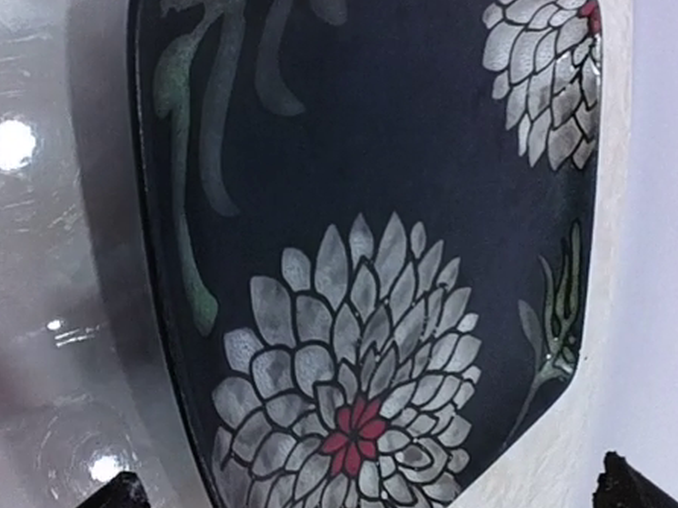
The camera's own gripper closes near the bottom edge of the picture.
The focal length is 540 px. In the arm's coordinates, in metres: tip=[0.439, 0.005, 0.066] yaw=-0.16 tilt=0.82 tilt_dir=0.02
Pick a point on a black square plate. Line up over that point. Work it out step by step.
Black square plate: at (379, 251)
Going straight down, the gripper lands at: (244, 414)
Gap right in the image ≈ 0.055 m
Gap up in the image ≈ 0.025 m
Image right, in the arm's axes = (cos(yaw), sin(yaw)) = (cos(-0.16), sin(-0.16)) = (0.987, -0.159)
Image up, in the arm's axes = (-sin(yaw), cos(yaw)) = (0.159, 0.987)
Move = gap right × image right + gap up × image up = 0.055 × (0.987, -0.159) + 0.025 × (0.159, 0.987) = (0.058, 0.016) m
Target = tip + move = (0.439, 0.005) + (0.058, 0.016) = (0.497, 0.021) m
Length of the move = √(0.058² + 0.016²) = 0.060 m
Lined up to begin with (within 0.02 m)? 0.060 ≥ 0.02, so no
